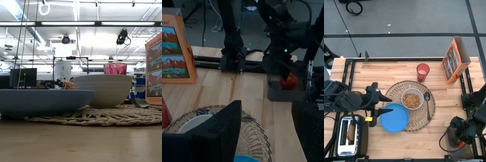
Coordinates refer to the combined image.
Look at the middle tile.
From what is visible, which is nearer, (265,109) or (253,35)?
(265,109)

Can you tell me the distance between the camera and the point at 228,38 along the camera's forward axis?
0.67 metres

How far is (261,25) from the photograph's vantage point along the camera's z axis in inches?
123.28

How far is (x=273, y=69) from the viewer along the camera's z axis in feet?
1.65

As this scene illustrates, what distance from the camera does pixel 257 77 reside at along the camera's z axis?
2.396ft

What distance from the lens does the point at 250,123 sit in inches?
21.36

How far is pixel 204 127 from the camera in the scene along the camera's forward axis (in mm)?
65

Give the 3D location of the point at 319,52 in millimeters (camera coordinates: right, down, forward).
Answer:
(1322, -488, 2413)

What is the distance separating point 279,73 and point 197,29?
2.81m

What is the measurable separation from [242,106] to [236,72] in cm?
21.1

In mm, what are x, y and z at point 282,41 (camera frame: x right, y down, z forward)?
(130, -131, 471)

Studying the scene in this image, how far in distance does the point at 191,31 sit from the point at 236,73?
2518mm

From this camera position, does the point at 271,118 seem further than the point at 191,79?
No

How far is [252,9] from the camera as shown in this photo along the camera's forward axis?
2.89m

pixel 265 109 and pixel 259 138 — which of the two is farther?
pixel 265 109

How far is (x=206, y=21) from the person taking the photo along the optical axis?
3.21 m

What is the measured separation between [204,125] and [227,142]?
0.046 feet
